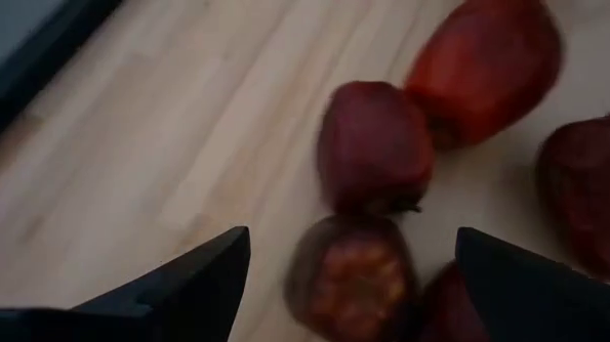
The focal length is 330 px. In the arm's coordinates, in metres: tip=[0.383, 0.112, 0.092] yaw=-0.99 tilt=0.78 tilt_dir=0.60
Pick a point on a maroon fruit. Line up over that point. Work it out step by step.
Maroon fruit: pixel (351, 282)
Where the gripper would land: (355, 260)
Error right in the picture ≈ -0.003 m
Error up in the picture ≈ -0.008 m
Picture right, in the arm's axes = (cos(yaw), sin(yaw)) = (cos(-0.99), sin(-0.99)) = (0.549, -0.836)
Picture up, in the arm's axes = (-sin(yaw), cos(yaw)) = (0.836, 0.549)
Move = error right × picture right + error up × picture up = -0.003 × (0.549, -0.836) + (-0.008) × (0.836, 0.549) = (-0.008, -0.002) m
Target = tip + move = (0.383, 0.112) + (-0.008, -0.002) = (0.375, 0.110) m
Length of the move = √((-0.008)² + (-0.002)²) = 0.008 m
Already lined up (within 0.02 m)? 0.008 < 0.02, so yes
